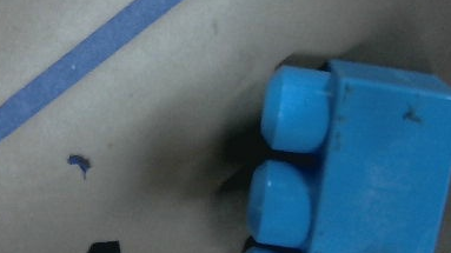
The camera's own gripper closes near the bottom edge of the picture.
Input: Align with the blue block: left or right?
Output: Right
